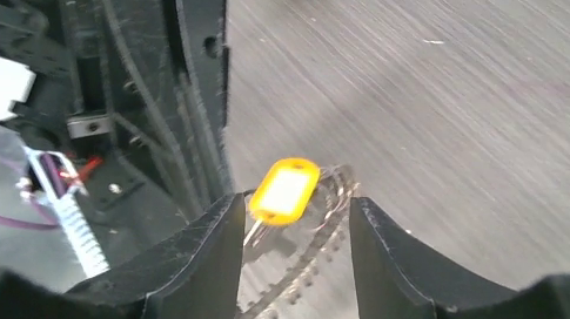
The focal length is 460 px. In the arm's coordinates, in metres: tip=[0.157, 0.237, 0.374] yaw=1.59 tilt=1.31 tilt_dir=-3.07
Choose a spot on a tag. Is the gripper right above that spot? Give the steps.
Tag: pixel (285, 189)
Spot straight below the gripper: (370, 308)
Offset right in the picture ≈ -0.013 m
Offset up in the picture ≈ 0.019 m
Picture right, in the arm's axes = (cos(yaw), sin(yaw)) = (cos(1.59), sin(1.59)) = (-0.019, 1.000)
Picture up, in the arm's axes = (-sin(yaw), cos(yaw)) = (-1.000, -0.019)
Move = offset right × picture right + offset up × picture up = -0.013 × (-0.019, 1.000) + 0.019 × (-1.000, -0.019) = (-0.019, -0.013) m
Goal = tip + move = (0.157, 0.237) + (-0.019, -0.013) = (0.138, 0.224) m
Distance to move = √((-0.019)² + (-0.013)²) = 0.023 m
Lined up (within 0.02 m)? 0.023 ≥ 0.02, so no
